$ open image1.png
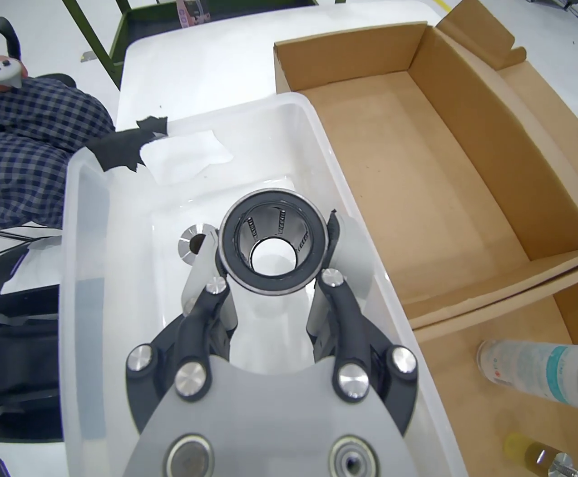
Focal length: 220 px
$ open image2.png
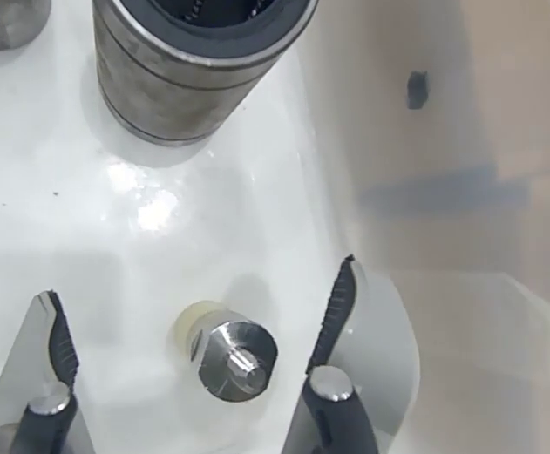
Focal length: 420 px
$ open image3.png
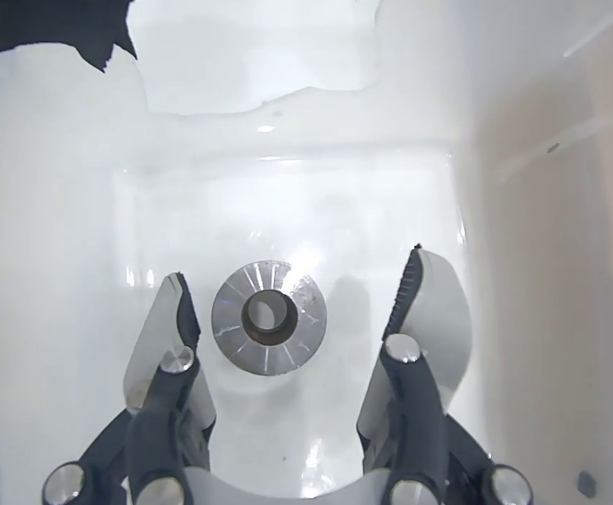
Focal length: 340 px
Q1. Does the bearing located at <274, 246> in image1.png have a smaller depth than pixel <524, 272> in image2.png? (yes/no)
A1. No

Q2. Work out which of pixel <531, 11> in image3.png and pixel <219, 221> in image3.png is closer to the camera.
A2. Pixel <531, 11> in image3.png

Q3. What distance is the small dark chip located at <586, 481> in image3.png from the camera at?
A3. 11.4 cm

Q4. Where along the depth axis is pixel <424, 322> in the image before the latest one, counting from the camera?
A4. 14.8 cm

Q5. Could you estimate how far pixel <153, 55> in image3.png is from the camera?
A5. 9.8 cm

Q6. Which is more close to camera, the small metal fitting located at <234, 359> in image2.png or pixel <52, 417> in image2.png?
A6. Pixel <52, 417> in image2.png

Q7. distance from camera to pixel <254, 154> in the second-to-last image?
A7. 17.1 cm

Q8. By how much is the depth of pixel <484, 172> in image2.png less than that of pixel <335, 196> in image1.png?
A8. 3.5 cm

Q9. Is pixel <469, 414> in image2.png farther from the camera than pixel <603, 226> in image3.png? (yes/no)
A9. Yes

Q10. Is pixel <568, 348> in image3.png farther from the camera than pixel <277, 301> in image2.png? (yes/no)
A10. No

